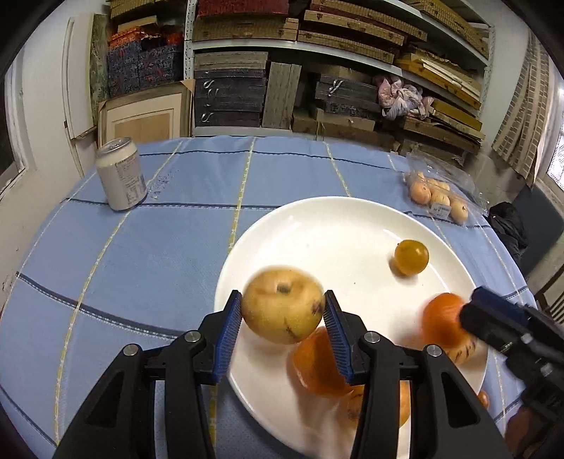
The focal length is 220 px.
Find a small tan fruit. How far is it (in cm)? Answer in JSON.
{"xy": [282, 306], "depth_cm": 10.2}
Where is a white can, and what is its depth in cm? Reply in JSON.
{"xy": [118, 165], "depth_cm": 19.6}
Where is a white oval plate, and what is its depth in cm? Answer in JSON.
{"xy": [343, 241], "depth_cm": 22.8}
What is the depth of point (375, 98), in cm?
94.3
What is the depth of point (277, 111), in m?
1.044
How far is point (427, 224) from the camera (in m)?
0.291
